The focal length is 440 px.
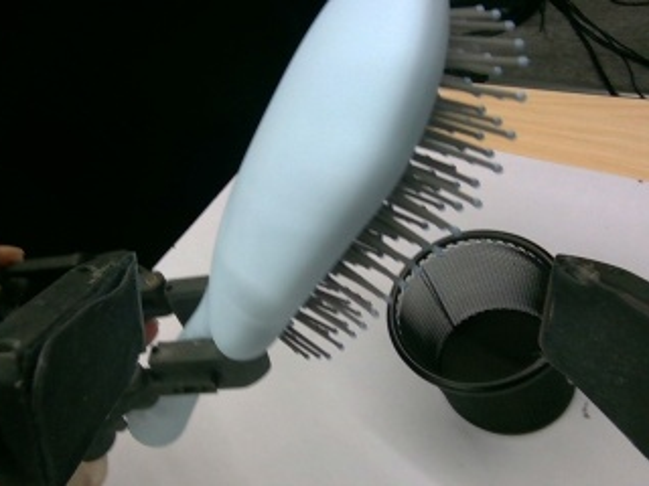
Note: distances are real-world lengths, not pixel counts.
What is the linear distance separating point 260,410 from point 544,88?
1.30 m

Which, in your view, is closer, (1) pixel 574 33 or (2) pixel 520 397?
(2) pixel 520 397

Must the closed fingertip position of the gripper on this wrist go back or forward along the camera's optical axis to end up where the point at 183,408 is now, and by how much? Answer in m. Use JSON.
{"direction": "forward", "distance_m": 0.075}

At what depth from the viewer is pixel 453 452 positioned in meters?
0.28

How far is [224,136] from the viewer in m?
1.31

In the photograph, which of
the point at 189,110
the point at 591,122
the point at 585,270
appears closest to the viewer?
the point at 585,270

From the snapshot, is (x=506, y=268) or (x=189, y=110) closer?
(x=506, y=268)

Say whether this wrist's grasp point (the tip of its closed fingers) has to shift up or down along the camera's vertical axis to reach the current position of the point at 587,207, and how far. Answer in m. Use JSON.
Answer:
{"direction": "up", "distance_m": 0.034}

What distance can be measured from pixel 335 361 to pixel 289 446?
73 mm

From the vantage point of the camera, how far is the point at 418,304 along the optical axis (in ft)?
0.88

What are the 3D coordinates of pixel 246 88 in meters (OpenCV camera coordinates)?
(-0.237, -0.468, 1.316)

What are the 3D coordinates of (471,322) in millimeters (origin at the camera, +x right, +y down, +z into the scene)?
(102, 56, 313)

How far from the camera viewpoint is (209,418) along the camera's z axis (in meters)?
0.37

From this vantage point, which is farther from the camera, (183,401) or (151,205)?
(151,205)

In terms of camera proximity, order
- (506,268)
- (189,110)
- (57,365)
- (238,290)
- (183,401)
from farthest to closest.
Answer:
(189,110)
(506,268)
(183,401)
(238,290)
(57,365)

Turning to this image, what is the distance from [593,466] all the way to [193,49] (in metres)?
1.21

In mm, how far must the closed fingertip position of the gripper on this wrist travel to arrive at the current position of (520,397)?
164

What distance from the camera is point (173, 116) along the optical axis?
3.830ft

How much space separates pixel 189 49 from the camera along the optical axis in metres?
1.14

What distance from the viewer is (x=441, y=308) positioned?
0.29 m

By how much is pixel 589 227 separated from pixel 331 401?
226 mm

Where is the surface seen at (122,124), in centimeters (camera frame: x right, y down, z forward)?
(-50.6, -29.8, 107.3)

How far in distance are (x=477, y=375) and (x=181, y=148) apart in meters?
1.11

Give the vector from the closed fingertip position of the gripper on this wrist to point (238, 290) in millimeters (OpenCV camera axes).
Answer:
(-26, 5, 6)

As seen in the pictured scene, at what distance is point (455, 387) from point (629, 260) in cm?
17.6

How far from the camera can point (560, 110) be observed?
0.42 metres

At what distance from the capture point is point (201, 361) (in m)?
0.15
